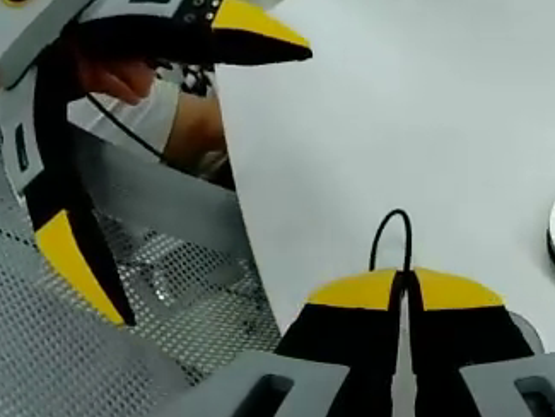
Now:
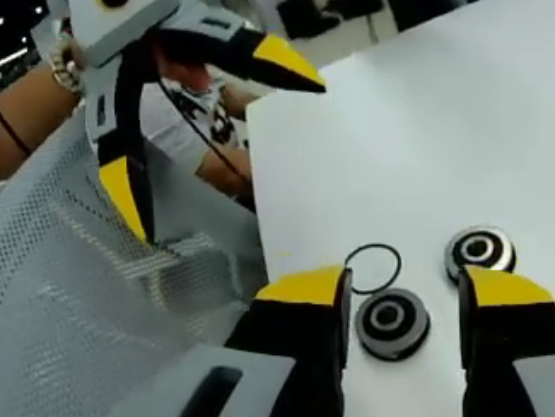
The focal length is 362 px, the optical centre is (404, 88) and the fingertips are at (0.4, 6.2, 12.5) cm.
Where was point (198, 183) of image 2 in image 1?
[164, 169]
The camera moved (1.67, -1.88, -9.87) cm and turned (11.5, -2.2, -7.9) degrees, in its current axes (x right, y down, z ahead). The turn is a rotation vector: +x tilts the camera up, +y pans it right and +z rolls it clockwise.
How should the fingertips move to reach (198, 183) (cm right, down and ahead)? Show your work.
Same point in image 1: (164, 169)
Lens distortion: too large to triangulate
Depth ≈ 29.1 cm
Right of the camera ≈ -19.2 cm
Down from the camera ≈ 8.9 cm
From the fingertips = (right, down, depth) - fingertips = (-19.2, 8.9, 29.1) - (0.4, 6.2, 12.5) = (-19.6, 2.7, 16.6) cm
If I closed now, would that point be between the fingertips? no
